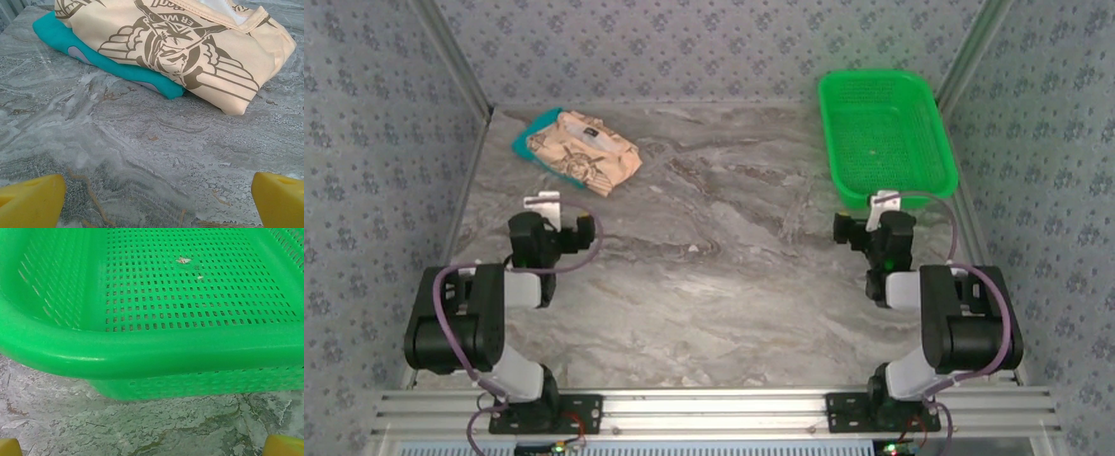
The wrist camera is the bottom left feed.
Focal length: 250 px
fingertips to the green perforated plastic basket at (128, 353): 0.042 m.
